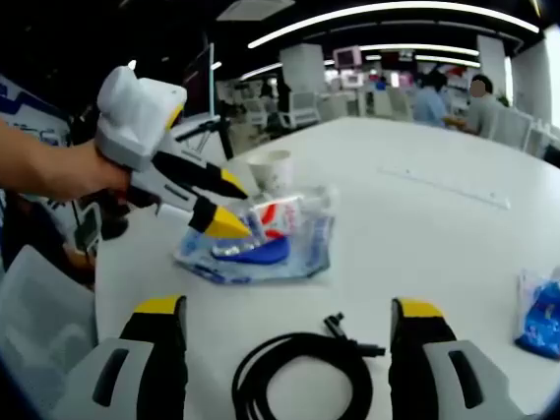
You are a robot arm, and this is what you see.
If I'm looking through this camera, how far away is the spot at x=232, y=287? (in centimetres) Digits only. Answer: 22.0
Find the depth of the bottle at x=280, y=214. (in centimetres) Digits only. Answer: 23.2
What's the camera's distance to the spot at x=123, y=178? (in centimetres) Digits only. Answer: 14.3
How far from the camera would you say the spot at x=380, y=287 is? (in centimetres) Digits only. Answer: 18.1
How far into the scene is the spot at x=395, y=168, counting from the camera? (in centimetres) Digits only. Answer: 39.2
Going by depth from the camera, is the spot at x=383, y=363 the nearer one relative to the spot at x=181, y=226? (Y/N) Answer: Y
For this image, determine the depth of the spot at x=334, y=259. (in centimetres) Digits only. Answer: 22.9
Distance from the bottle at x=280, y=214 to the spot at x=334, y=259? (in centimetres) Digits only. Answer: 7.9
